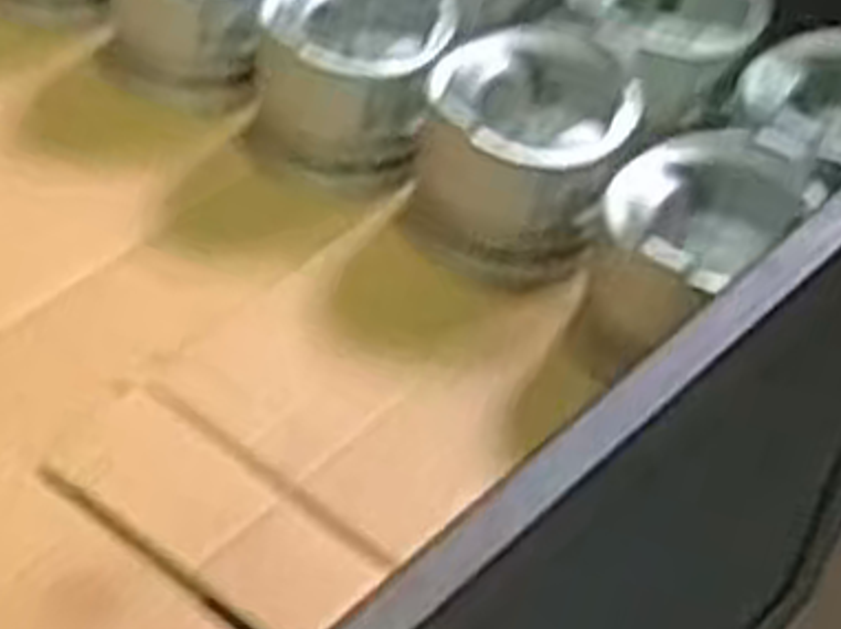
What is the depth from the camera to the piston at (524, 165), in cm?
88.4
